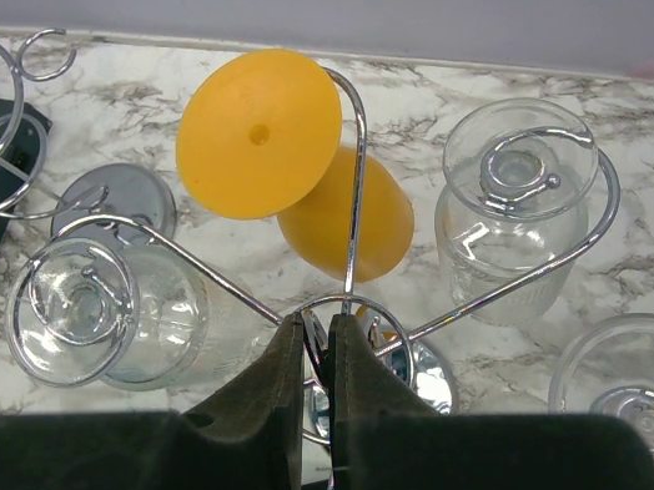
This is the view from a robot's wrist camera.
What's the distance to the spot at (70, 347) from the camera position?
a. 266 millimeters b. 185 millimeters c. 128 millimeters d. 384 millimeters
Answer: b.
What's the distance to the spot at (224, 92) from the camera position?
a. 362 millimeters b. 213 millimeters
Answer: b.
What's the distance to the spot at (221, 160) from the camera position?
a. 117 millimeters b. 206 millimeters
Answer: b.
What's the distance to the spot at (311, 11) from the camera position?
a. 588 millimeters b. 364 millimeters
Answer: a.
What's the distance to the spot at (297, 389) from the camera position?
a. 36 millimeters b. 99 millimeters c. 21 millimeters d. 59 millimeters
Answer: b.
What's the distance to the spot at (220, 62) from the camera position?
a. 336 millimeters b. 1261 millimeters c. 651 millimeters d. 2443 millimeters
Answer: c.
